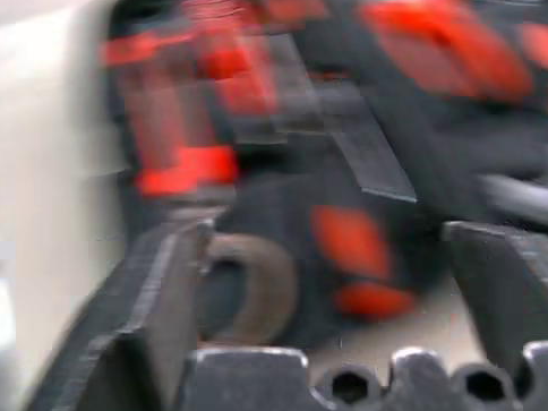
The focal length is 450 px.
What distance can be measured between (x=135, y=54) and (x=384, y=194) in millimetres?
164

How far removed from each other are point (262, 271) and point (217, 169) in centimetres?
5.7

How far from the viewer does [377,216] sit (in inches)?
7.58

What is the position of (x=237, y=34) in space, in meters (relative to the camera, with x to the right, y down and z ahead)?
(-0.021, -0.098, 0.264)

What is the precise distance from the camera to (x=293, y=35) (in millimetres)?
256

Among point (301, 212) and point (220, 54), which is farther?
point (220, 54)

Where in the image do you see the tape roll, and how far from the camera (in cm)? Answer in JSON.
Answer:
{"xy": [242, 292], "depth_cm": 17.9}

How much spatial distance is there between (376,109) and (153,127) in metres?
0.109

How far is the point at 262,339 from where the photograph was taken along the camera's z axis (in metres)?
0.167

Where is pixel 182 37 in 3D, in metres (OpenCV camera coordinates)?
(-0.052, -0.097, 0.266)

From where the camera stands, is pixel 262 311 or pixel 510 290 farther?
pixel 262 311

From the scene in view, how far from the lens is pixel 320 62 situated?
9.58 inches

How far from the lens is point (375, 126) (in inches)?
8.50

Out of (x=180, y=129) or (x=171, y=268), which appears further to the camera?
(x=180, y=129)

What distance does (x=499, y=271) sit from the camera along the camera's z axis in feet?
0.252

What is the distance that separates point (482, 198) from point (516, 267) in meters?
0.130

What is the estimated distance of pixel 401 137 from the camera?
0.207 metres

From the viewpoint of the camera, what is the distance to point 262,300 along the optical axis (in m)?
0.175
